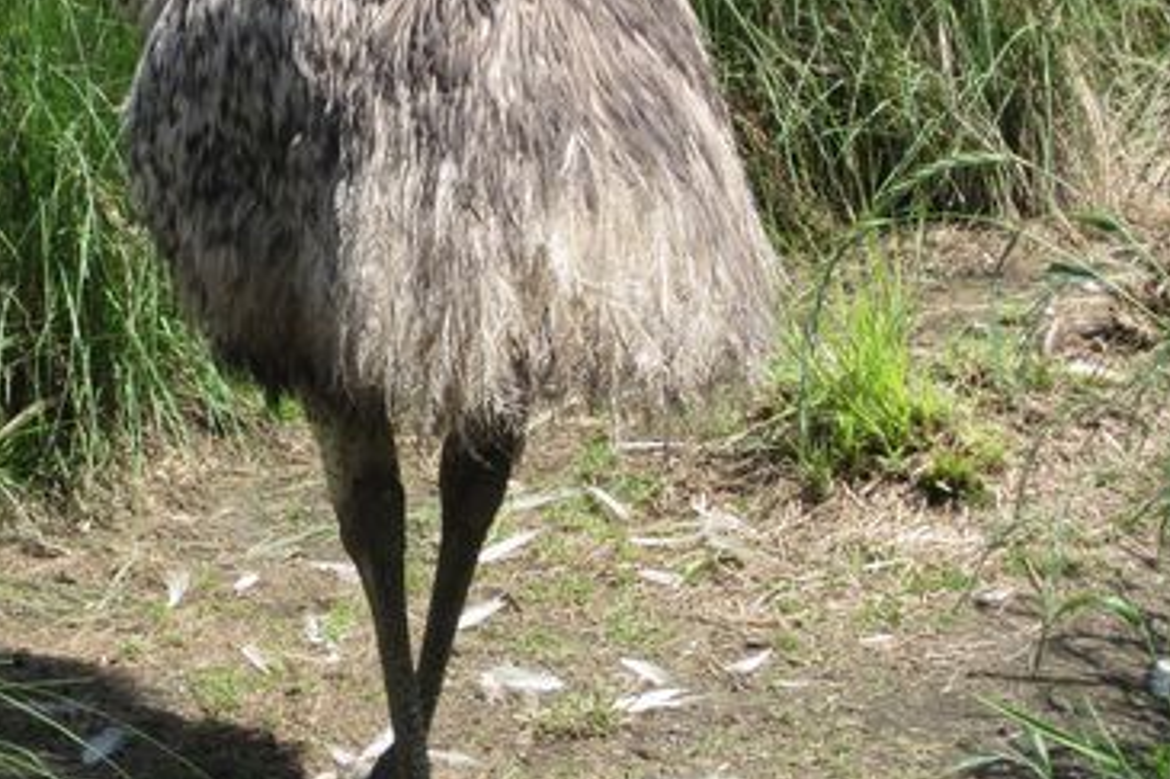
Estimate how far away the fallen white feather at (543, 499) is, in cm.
607.4
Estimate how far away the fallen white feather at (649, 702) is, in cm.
528.1
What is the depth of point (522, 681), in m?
5.39
